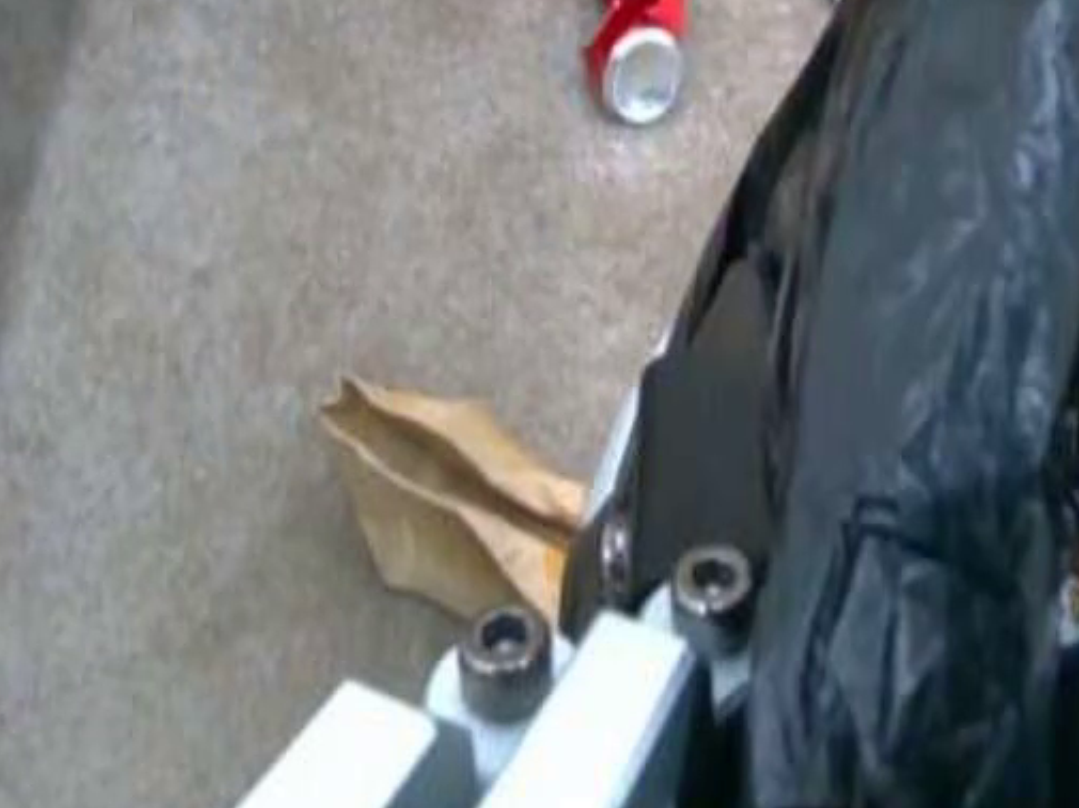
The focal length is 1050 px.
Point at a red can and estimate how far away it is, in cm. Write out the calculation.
Position in the image: (631, 16)
Edges: (600, 13), (685, 22)
Apparent size = sqrt((685 - 600)^2 + (22 - 13)^2) = 85 px
Real size ≈ 5.7 cm
Depth = focal length * real size / apparent size = 1050 * 5.7 / 85 = 70.4 cm
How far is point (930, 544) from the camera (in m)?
0.077
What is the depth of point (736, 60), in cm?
72.6
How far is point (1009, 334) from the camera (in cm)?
7.8
